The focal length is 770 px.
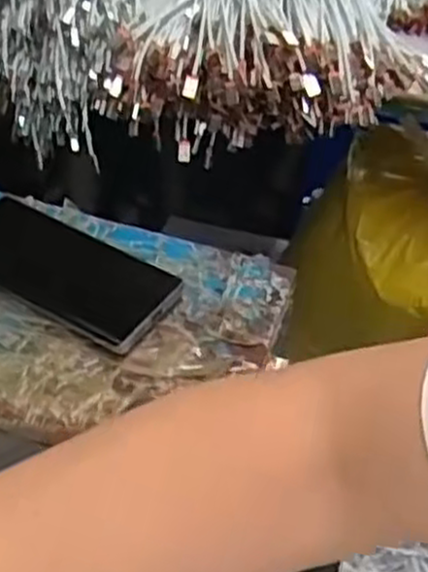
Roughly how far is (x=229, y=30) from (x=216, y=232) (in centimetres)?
90.3

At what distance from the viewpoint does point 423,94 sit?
0.775m

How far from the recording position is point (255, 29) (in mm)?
715

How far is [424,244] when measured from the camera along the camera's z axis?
1.019 m

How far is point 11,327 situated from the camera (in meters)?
0.497

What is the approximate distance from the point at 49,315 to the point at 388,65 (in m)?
0.464

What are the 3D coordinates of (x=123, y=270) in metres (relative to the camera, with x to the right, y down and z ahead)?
(-0.060, -0.011, 0.517)

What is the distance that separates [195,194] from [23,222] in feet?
4.089

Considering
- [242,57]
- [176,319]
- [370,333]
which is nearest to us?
[176,319]

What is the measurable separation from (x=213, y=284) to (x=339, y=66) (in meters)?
0.296

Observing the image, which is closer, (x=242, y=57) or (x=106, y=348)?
(x=106, y=348)

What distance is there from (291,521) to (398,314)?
30.24 inches

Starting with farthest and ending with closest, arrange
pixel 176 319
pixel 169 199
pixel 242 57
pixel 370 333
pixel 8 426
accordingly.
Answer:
pixel 169 199 → pixel 370 333 → pixel 242 57 → pixel 176 319 → pixel 8 426

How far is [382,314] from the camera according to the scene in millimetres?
1042

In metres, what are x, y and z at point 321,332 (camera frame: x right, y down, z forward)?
(0.152, 0.065, 1.087)

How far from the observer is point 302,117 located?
731 millimetres

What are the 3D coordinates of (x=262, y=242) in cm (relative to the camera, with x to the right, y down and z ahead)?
(10.3, -9.3, 162.9)

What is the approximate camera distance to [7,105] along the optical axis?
82.3 centimetres

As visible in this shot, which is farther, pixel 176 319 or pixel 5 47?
pixel 5 47

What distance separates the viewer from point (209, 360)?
485mm

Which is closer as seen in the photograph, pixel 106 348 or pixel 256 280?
pixel 106 348

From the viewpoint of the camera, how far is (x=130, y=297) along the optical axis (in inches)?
19.74

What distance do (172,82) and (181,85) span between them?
0.073 feet
